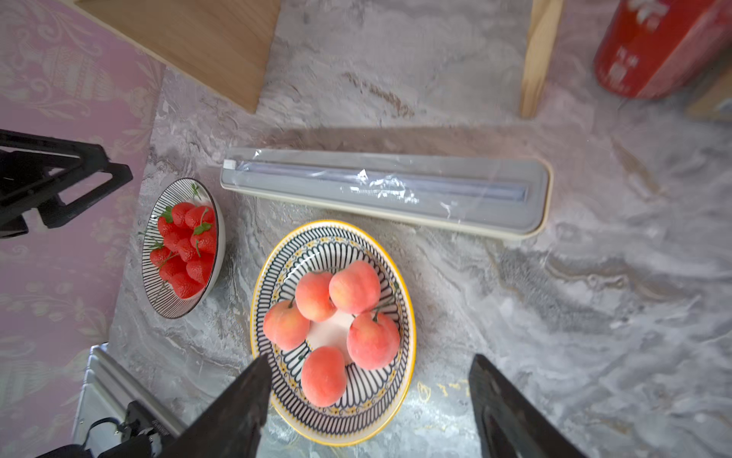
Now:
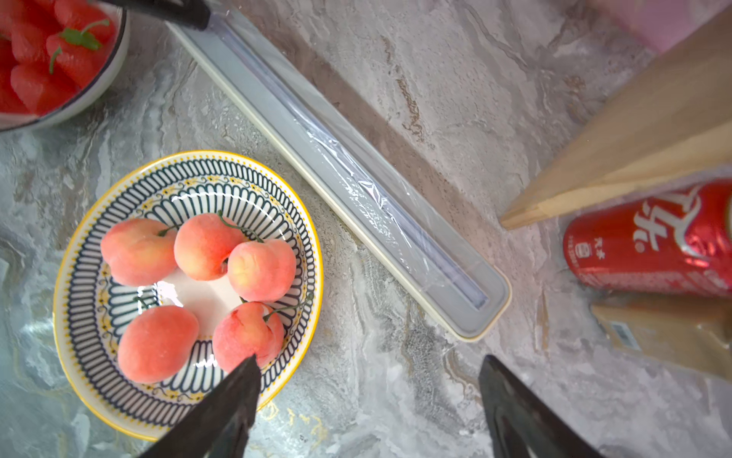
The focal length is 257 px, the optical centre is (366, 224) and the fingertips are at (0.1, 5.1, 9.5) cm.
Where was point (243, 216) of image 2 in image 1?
[328, 263]
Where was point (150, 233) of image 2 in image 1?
[284, 309]
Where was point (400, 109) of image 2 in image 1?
[383, 107]
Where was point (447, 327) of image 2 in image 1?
[507, 235]
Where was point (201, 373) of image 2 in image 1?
[361, 386]
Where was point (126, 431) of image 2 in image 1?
[339, 444]
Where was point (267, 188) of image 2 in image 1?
[329, 233]
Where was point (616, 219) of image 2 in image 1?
[622, 19]
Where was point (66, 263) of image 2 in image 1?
[255, 355]
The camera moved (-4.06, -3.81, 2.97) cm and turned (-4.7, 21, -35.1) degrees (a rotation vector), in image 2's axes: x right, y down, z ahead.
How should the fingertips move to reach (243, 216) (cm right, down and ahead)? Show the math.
In image 1: (328, 263)
Lens distortion: small, but non-square pixels can throw off triangulation
Depth by eye: about 24.0 cm
Right of the camera = (x - centre x) * depth / focal length = (243 - 366) * 24.0 / 257 = -11.5 cm
Down from the camera = (y - centre y) * depth / focal length = (216 - 224) * 24.0 / 257 = -0.7 cm
From the fingertips = (right, down, depth) - fingertips = (-11.5, -0.7, 24.0) - (0.1, 5.1, 9.5) = (-11.6, -5.8, 14.5) cm
Between the fingers? no
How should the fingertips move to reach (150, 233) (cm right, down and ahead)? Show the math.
In image 1: (284, 309)
Lens distortion: small, but non-square pixels can throw off triangulation
Depth by eye: about 20.2 cm
Right of the camera = (x - centre x) * depth / focal length = (150 - 366) * 20.2 / 257 = -17.0 cm
Down from the camera = (y - centre y) * depth / focal length = (233 - 224) * 20.2 / 257 = 0.7 cm
From the fingertips = (right, down, depth) - fingertips = (-17.0, 0.7, 20.2) - (0.1, 5.1, 9.5) = (-17.1, -4.4, 10.7) cm
Between the fingers? no
